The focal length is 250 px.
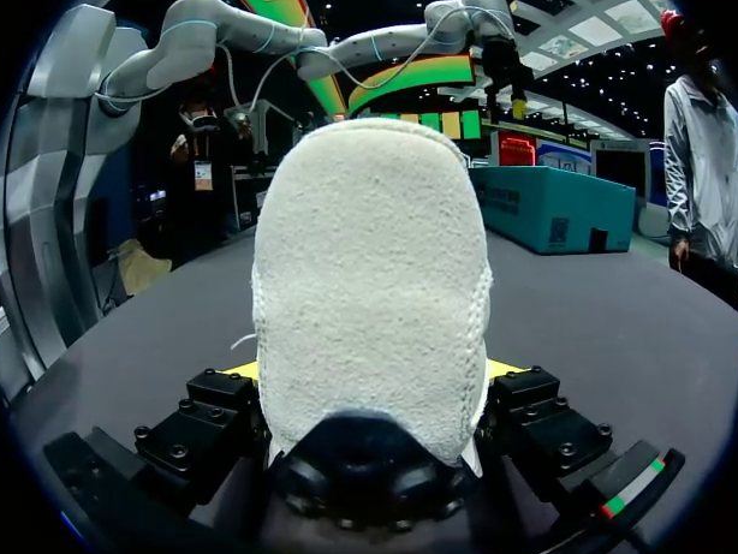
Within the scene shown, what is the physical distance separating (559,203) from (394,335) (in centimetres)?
40.3

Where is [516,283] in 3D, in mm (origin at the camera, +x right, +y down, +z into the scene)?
(168, 8, 257)

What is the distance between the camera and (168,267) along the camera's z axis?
1515 millimetres

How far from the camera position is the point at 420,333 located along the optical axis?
0.054 m

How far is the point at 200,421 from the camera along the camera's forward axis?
0.051 metres

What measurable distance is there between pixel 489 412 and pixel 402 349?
0.052 meters

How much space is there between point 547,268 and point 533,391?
0.991ft

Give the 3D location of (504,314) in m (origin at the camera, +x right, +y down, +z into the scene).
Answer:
(0.118, 0.034, 0.200)

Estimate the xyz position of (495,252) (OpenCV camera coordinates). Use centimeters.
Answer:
(19.8, -3.6, 36.2)

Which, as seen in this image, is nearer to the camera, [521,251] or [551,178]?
[551,178]

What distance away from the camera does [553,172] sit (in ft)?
0.933

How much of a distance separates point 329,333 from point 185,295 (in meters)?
0.304

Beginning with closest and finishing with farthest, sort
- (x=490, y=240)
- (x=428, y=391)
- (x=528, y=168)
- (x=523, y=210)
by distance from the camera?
(x=428, y=391) → (x=528, y=168) → (x=523, y=210) → (x=490, y=240)

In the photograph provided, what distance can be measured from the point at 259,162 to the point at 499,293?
2374mm

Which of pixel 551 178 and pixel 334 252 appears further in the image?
pixel 551 178

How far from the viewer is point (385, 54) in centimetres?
46.1

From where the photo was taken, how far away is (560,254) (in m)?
0.340

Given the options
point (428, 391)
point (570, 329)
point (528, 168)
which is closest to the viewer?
point (428, 391)

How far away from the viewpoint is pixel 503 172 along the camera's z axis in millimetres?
424

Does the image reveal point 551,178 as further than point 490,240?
No

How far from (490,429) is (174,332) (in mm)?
252

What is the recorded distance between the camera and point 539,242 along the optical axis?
1.105ft

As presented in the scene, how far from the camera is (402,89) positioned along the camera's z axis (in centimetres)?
558.4
